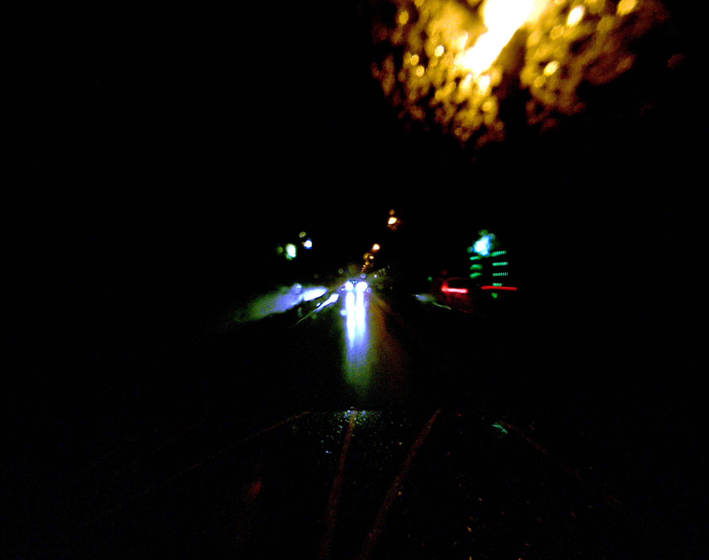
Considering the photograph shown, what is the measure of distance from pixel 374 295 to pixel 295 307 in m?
13.8

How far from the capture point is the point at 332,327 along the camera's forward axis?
897 centimetres

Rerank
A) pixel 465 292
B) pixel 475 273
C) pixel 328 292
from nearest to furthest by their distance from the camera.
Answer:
pixel 465 292
pixel 475 273
pixel 328 292

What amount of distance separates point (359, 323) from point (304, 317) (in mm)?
2581

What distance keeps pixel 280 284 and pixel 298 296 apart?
3260 millimetres

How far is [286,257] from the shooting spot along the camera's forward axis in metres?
12.7

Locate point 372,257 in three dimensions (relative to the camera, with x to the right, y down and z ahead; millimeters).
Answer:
(2450, -3633, 35592)

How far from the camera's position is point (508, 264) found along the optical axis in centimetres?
1120

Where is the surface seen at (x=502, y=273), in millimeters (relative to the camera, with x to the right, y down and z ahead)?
(6929, -421, 11748)

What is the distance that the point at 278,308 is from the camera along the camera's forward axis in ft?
36.1

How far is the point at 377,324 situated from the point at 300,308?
18.9 ft

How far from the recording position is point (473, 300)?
575 cm

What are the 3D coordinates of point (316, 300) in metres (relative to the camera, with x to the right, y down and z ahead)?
(-3.01, 1.36, 19.13)

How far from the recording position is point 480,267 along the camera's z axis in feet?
45.0

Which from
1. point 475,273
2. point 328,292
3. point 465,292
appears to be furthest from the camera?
point 328,292

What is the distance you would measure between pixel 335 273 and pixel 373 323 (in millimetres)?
31976

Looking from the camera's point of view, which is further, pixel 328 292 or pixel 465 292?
pixel 328 292

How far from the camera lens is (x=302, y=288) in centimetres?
1633

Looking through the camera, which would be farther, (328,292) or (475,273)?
(328,292)

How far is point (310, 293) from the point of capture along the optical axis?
1838 centimetres

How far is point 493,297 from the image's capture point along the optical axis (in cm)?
550

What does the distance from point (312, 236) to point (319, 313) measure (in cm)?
613
